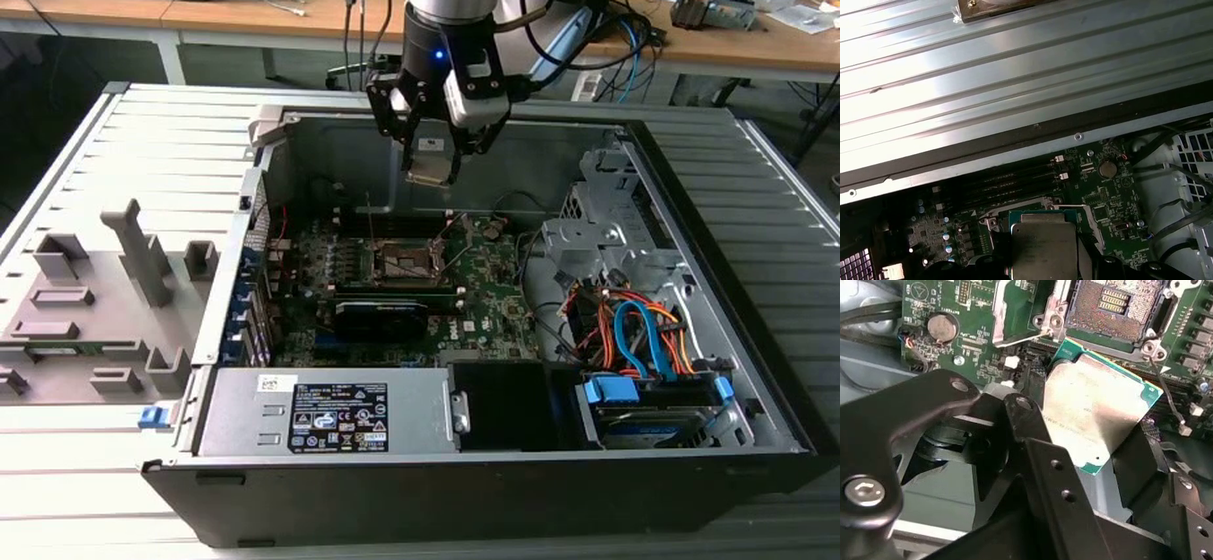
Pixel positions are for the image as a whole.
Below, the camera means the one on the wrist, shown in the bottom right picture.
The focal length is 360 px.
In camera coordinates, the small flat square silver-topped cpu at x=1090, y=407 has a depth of 0.142m.
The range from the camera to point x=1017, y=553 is 0.070m.
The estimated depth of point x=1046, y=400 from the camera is 0.142m.
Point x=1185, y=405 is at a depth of 0.269m.
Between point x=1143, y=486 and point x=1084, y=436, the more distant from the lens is point x=1084, y=436.
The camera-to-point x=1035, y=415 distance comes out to 0.114m.
